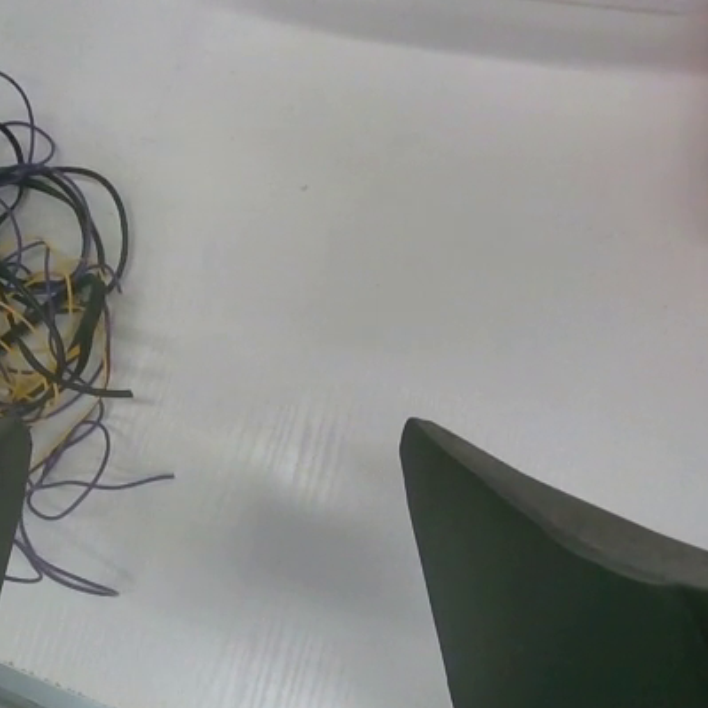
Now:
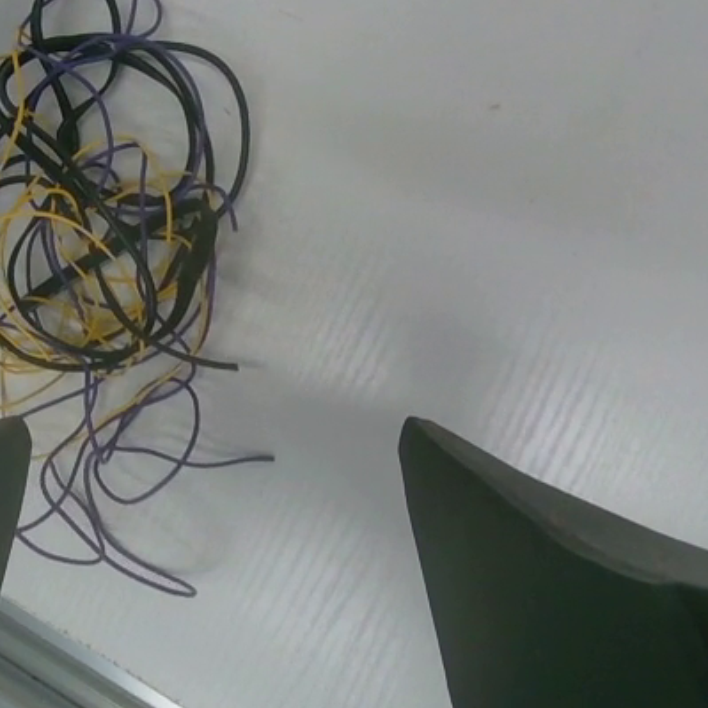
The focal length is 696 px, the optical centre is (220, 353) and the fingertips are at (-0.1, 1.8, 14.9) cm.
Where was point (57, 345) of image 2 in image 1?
out of view
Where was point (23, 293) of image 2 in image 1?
out of view
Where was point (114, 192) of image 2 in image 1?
[26, 280]
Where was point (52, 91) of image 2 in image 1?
out of view
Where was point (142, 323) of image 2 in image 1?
[57, 378]
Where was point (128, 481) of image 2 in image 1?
[52, 510]
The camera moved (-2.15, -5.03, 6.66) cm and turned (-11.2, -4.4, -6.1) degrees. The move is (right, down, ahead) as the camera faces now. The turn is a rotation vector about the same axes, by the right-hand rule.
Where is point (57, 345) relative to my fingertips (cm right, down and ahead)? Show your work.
Same point in image 1: out of view, so can't triangulate
Depth ≈ 28.2 cm
Right of the camera = (x - centre x) · depth / focal length = (57 - 220) · 28.2 / 696 = -6.6 cm
Down from the camera = (y - centre y) · depth / focal length = (345 - 353) · 28.2 / 696 = -0.3 cm
Offset = (right, down, depth) - fingertips = (-6.6, -0.3, 28.2) - (-0.1, 1.8, 14.9) = (-6.5, -2.1, 13.3) cm
If I closed now, would that point be between the fingertips? no
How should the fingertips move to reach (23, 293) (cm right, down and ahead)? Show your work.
Same point in image 1: out of view, so can't triangulate
Depth ≈ 30.0 cm
Right of the camera = (x - centre x) · depth / focal length = (23 - 220) · 30.0 / 696 = -8.5 cm
Down from the camera = (y - centre y) · depth / focal length = (293 - 353) · 30.0 / 696 = -2.6 cm
Offset = (right, down, depth) - fingertips = (-8.5, -2.6, 30.0) - (-0.1, 1.8, 14.9) = (-8.4, -4.4, 15.1) cm
If I closed now, would that point be between the fingertips? no
